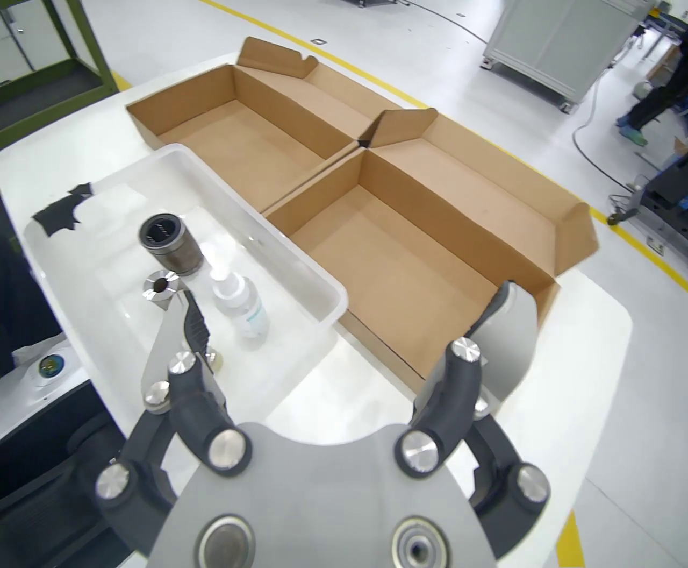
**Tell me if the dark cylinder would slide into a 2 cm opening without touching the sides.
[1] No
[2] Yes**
1

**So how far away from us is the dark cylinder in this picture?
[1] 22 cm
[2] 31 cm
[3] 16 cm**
2

